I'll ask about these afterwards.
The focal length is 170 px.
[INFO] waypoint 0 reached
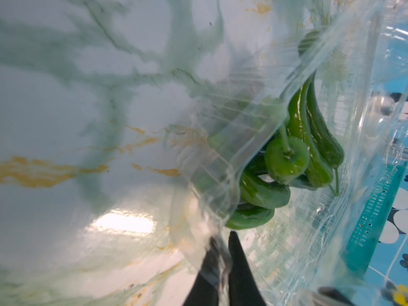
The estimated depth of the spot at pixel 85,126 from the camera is 8 cm.
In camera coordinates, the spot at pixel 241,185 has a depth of 12 cm.
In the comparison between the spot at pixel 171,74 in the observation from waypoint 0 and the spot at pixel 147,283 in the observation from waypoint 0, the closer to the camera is the spot at pixel 171,74 in the observation from waypoint 0.
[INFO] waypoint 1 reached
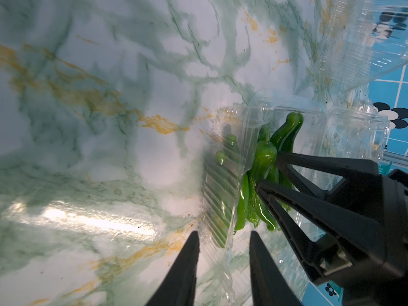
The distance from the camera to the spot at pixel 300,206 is 12 cm.
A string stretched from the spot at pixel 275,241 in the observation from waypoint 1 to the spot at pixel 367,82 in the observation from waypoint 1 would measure 49 cm.
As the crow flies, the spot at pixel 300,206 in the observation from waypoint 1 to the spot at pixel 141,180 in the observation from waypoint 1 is 12 cm.
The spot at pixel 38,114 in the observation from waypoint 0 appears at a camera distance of 7 cm.
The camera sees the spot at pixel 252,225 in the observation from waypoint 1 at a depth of 25 cm.
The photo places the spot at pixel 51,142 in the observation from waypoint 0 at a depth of 7 cm.
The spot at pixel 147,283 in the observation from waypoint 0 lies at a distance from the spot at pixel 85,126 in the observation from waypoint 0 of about 11 cm.
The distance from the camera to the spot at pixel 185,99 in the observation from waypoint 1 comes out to 13 cm.
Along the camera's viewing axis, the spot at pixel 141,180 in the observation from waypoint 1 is 13 cm out.
